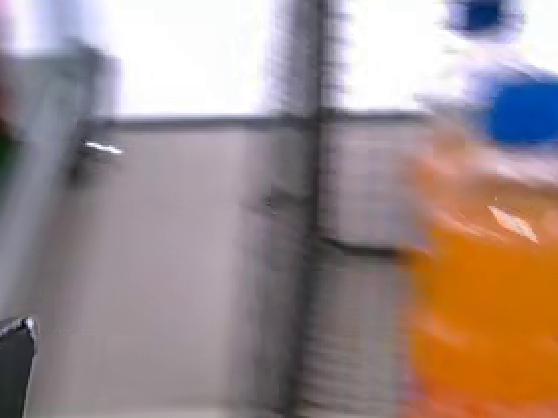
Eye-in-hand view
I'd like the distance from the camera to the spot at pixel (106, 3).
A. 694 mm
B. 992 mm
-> A
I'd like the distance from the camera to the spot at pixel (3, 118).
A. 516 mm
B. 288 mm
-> A
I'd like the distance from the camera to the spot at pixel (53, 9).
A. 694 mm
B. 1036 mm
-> A
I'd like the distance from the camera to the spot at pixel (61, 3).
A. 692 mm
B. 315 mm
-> A
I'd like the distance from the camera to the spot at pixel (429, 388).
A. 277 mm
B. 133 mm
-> A
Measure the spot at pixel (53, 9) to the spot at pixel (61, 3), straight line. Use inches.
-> 0.4 in
